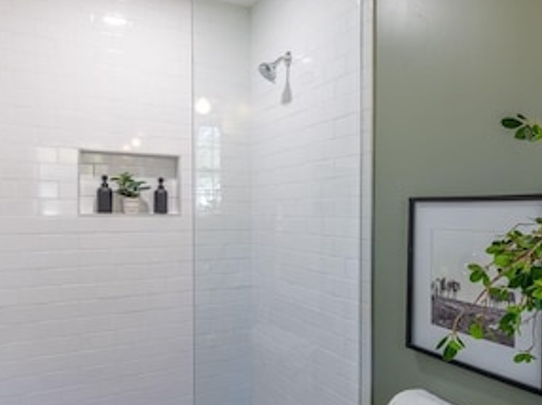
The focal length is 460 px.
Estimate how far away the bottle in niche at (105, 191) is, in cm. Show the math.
Edge pixels: (104, 174), (104, 214)
True size ≈ 20.8 cm
Size in the image = 214 - 174 = 40 px
Distance = focal length * true size / size in the image = 460 * 20.8 / 40 = 239.2 cm
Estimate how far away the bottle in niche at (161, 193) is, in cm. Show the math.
Edge pixels: (161, 176), (160, 214)
True size ≈ 21.1 cm
Size in the image = sqrt((161 - 160)^2 + (214 - 176)^2) = 38 px
Distance = focal length * true size / size in the image = 460 * 21.1 / 38 = 255.4 cm
